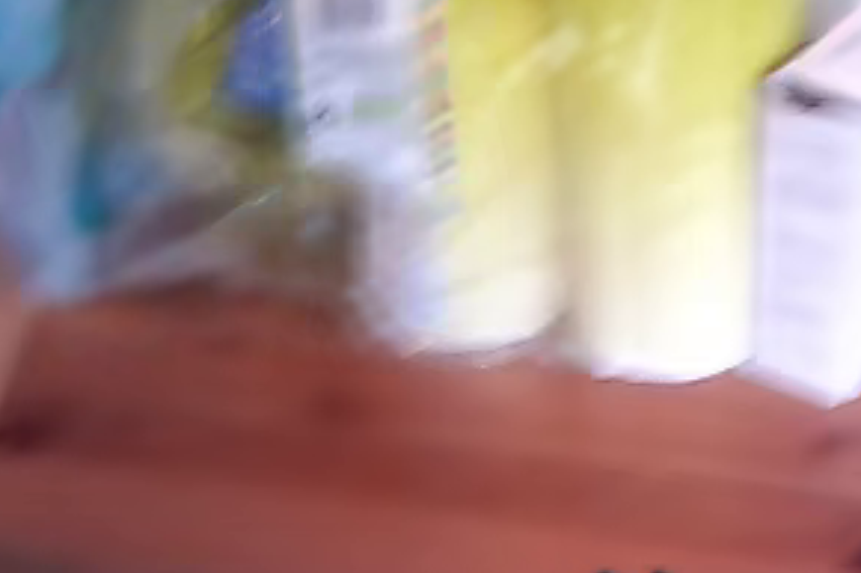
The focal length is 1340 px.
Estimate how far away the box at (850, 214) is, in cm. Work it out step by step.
Actual size ≈ 18.4 cm
Edge pixels: (843, 402), (859, 5)
Size in pixels = √((859 − 843)² + (402 − 5)²) = 397 px
Depth = focal length × actual size / size in pixels = 1340 × 18.4 / 397 = 62.1 cm
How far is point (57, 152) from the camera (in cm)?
69.8
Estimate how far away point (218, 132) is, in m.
0.686
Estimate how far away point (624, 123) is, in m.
0.581
